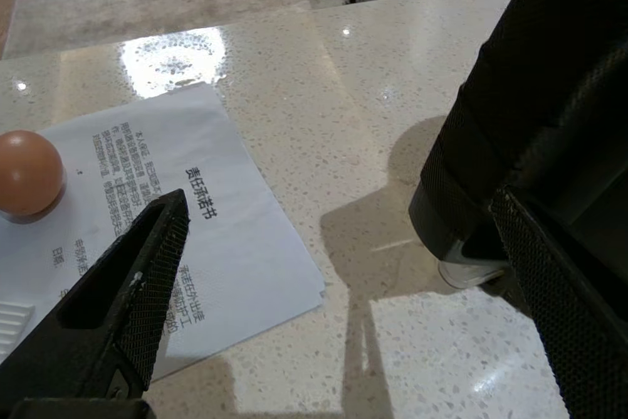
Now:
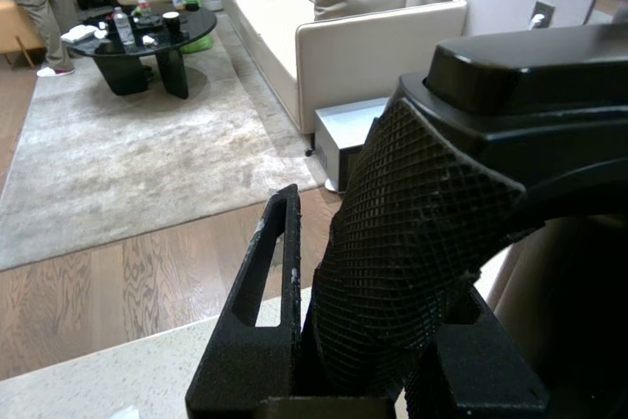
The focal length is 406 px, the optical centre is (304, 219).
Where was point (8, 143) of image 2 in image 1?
out of view
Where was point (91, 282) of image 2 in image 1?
hidden
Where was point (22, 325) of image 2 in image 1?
hidden
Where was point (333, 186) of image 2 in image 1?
hidden
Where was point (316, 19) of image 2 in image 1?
out of view
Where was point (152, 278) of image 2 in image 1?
hidden
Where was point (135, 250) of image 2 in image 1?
hidden
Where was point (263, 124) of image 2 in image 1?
out of view
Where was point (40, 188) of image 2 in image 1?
[49, 29]
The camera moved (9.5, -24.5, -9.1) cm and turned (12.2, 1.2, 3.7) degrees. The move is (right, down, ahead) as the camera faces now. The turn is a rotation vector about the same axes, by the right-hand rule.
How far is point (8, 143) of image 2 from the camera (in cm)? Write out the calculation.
Match in image 1: out of view, so can't triangulate
Estimated depth ≈ 249.4 cm
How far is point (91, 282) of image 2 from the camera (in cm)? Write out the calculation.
Match in image 1: hidden, so can't triangulate
Estimated depth ≈ 169.1 cm
